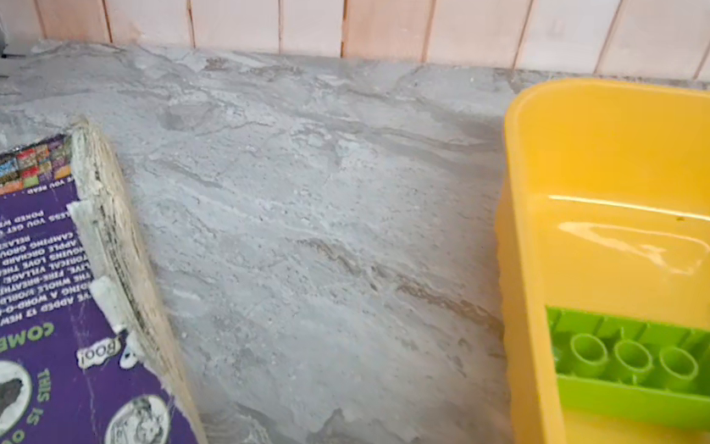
Tell me how far into the scene the worn purple paperback at (1, 377) sits, measured from the camera. Use centimetres. No need to be exact. Spell it out.

Nineteen centimetres.

Tell me how far into the scene the surface at (83, 290) sits, measured from the camera. Use centimetres. No need to be exact. Spell it out.

Twenty-two centimetres.

Tell me how far into the scene the surface at (141, 13) sits, measured from the camera. Use centimetres. No need to be exact. Spell it out.

Forty-three centimetres.

Tell me how far into the scene the surface at (1, 270) sits, measured from the camera. Use centimetres. No need to be exact. Spell it out.

Twenty-two centimetres.

Tell me how far into the scene the surface at (288, 115) sits, measured from the camera. Use centimetres. No need to be exact. Spell it out.

Thirty-six centimetres.

Tell me how far into the scene the surface at (596, 21) sits, measured from the camera. Use centimetres. No need to be exact. Spell it out.

Forty-five centimetres.

closer one? the surface at (223, 316) / the surface at (499, 76)

The surface at (223, 316).

